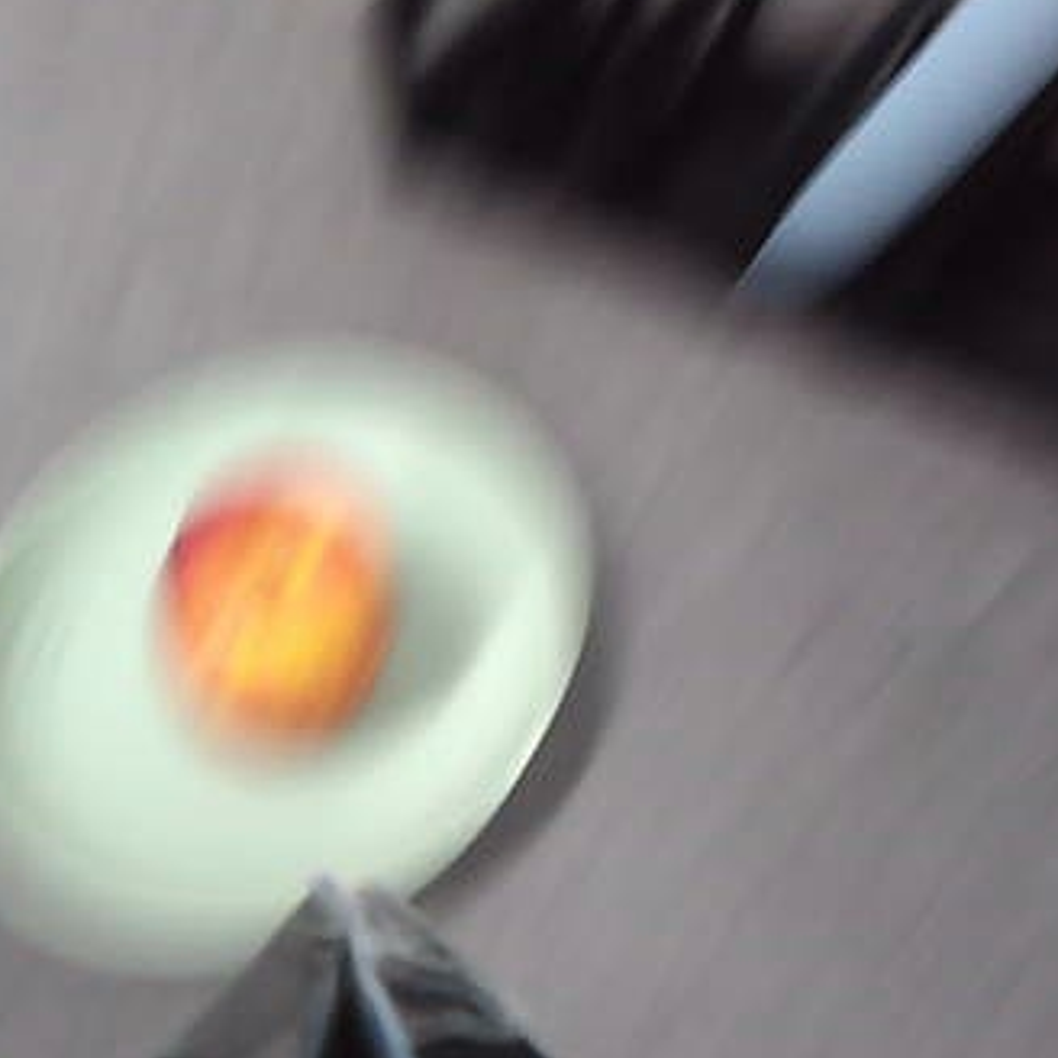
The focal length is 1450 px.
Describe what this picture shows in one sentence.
A motion-blurred view shows a round orange, yellow and red fruit-like object on a pale green plate on a grey surface, with a gripper at the bottom edge and a dark object with a light blue bar at the upper right.
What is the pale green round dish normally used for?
It is normally used for holding or serving food.
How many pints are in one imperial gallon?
8 pints
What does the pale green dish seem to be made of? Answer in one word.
Plastic
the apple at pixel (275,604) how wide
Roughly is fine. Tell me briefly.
66mm wide.
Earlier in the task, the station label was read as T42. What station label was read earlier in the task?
T42
